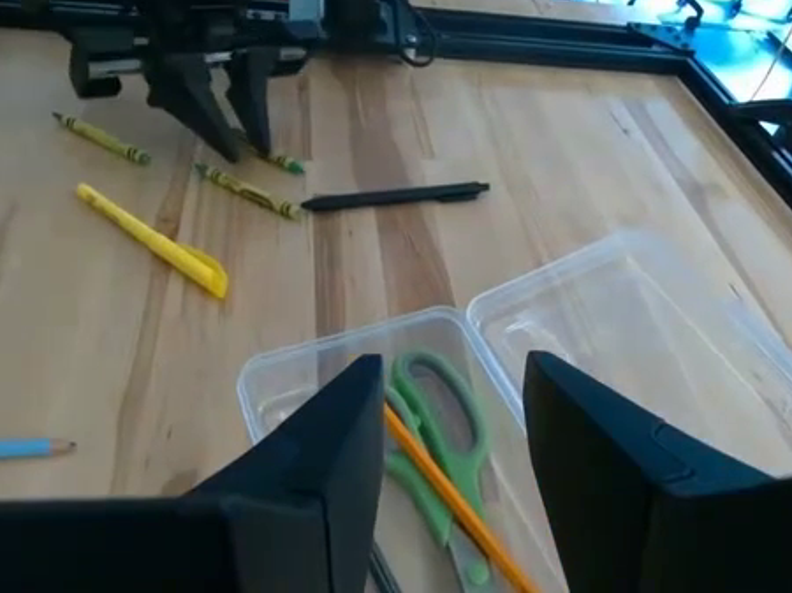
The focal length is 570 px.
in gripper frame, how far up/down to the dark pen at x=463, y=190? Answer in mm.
down by 33mm

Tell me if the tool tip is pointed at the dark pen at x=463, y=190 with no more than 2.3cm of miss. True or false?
false

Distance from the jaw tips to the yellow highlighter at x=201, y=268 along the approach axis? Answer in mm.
230mm

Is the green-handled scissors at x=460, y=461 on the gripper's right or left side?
right

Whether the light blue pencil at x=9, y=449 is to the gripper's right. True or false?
false

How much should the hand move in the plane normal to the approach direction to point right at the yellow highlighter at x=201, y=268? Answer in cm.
left by 12.9cm, then down by 5.8cm

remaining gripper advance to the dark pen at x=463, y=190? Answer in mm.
339mm

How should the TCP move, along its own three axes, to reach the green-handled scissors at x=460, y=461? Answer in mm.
right by 21mm, then down by 128mm, then forward by 139mm

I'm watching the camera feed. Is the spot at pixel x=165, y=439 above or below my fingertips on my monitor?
below

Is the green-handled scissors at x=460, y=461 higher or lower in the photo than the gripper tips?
lower

